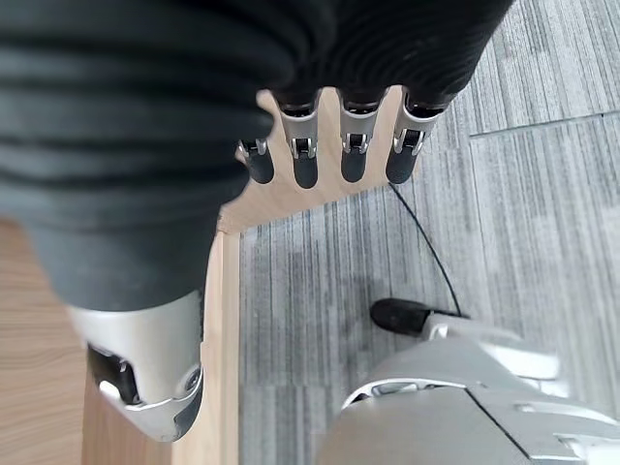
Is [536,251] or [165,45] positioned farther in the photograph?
[536,251]

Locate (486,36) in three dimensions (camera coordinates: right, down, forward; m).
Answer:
(0.046, -0.050, 0.074)

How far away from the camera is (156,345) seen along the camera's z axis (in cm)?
6.9

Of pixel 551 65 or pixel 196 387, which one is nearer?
pixel 196 387

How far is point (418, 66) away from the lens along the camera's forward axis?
3.09 inches

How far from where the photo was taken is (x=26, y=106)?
41mm

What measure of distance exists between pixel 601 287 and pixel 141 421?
68.0 cm

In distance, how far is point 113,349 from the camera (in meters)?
0.07

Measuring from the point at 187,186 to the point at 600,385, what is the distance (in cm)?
69.3

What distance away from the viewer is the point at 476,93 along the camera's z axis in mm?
616

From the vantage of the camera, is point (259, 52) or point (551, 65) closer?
point (259, 52)

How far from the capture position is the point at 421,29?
0.212ft

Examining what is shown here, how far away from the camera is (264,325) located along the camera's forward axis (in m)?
0.67

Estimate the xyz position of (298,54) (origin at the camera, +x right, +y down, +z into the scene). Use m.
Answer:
(0.001, -0.039, 0.063)

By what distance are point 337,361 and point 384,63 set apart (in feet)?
1.99

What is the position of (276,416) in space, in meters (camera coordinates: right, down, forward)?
(-0.040, 0.353, 0.628)

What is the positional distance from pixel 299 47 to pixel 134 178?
0.04 metres

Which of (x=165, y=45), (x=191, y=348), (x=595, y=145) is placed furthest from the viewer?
(x=595, y=145)

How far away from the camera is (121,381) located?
0.230 feet

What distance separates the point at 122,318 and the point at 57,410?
30.78 inches

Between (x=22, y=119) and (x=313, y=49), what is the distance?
2.09 inches

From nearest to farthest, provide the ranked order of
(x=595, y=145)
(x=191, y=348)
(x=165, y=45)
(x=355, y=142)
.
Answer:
(x=165, y=45)
(x=191, y=348)
(x=355, y=142)
(x=595, y=145)

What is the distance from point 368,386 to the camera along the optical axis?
0.576 feet
